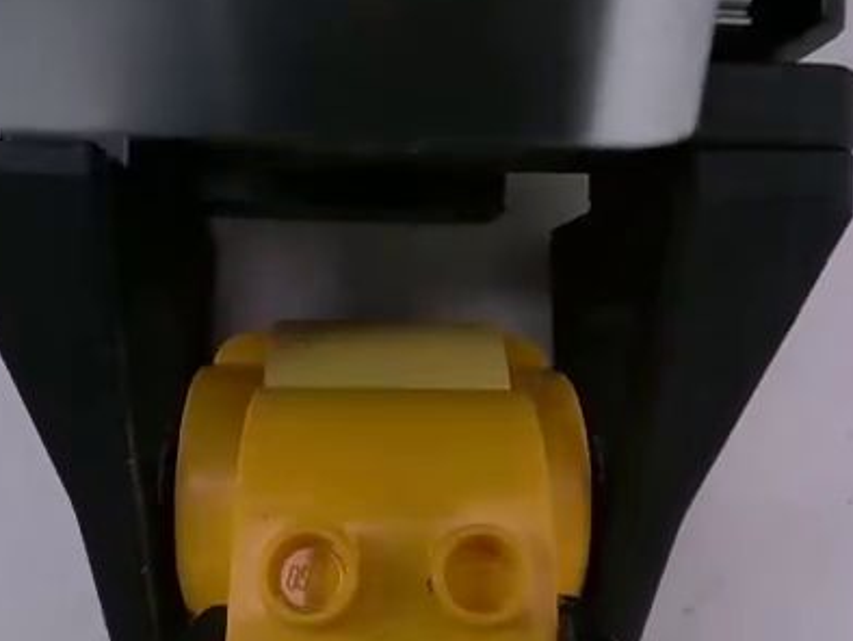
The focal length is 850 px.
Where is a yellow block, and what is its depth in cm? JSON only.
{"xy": [390, 535], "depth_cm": 8.3}
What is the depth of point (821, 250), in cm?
8.5
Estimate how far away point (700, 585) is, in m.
0.135
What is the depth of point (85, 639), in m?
0.129
